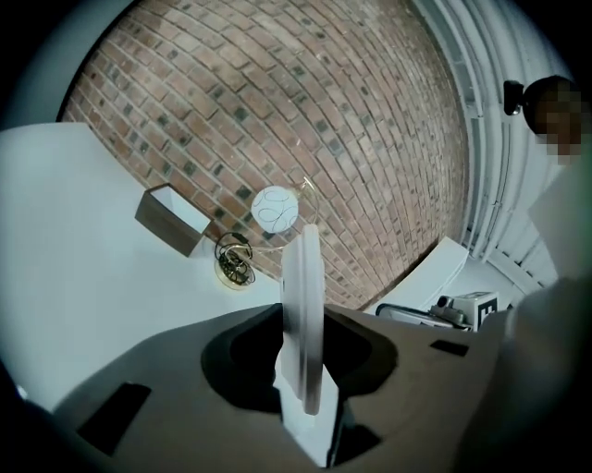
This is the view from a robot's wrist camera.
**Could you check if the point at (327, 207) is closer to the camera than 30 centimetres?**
No.

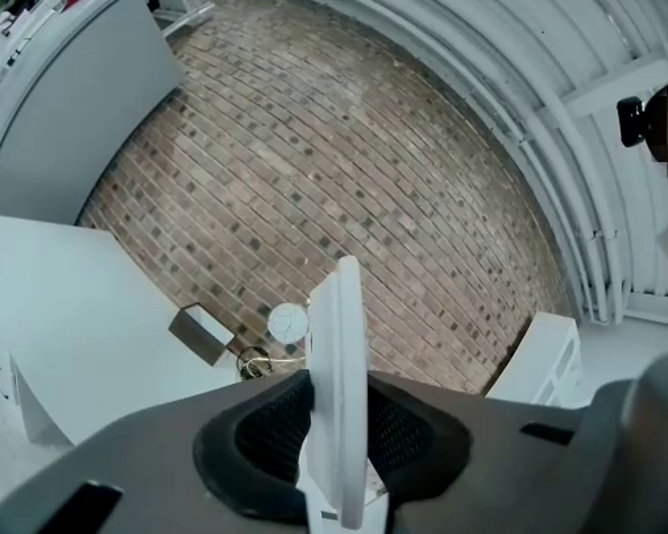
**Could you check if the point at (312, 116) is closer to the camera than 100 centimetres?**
Yes.

